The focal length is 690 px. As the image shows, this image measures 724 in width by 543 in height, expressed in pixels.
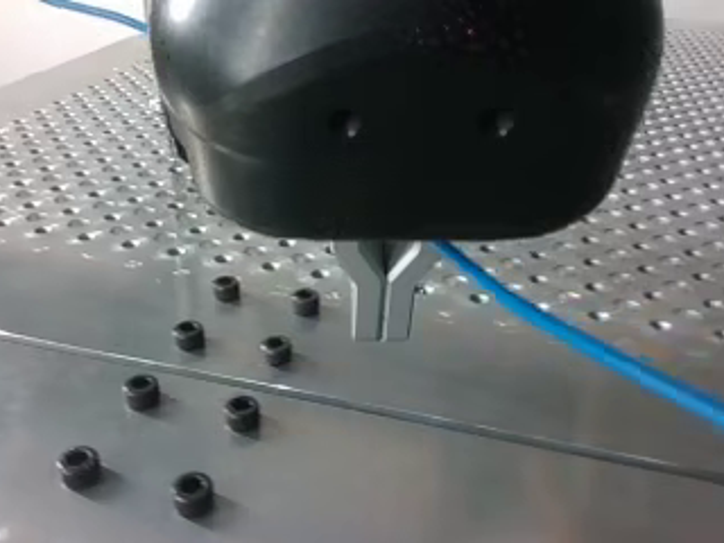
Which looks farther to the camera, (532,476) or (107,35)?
(107,35)

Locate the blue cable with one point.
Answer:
[612, 358]

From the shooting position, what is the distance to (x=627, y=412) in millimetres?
198

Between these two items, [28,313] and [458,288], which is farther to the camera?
[458,288]

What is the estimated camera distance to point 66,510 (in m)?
0.16

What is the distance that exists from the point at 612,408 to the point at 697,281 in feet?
0.31

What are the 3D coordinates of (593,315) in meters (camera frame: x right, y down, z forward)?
(0.081, 0.016, 0.244)

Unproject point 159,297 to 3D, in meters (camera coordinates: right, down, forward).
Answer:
(-0.072, 0.009, 0.242)

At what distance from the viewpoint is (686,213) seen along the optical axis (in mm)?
321

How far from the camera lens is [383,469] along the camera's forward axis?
0.17 m

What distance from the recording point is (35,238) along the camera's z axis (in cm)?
27.6

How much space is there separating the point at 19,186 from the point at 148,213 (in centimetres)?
7.6

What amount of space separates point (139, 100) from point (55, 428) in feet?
1.03

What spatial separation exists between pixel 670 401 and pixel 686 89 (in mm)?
379

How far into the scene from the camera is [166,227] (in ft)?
0.95

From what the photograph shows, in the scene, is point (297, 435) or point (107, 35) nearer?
point (297, 435)

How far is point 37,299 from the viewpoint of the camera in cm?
23.7

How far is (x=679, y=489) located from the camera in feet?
0.57
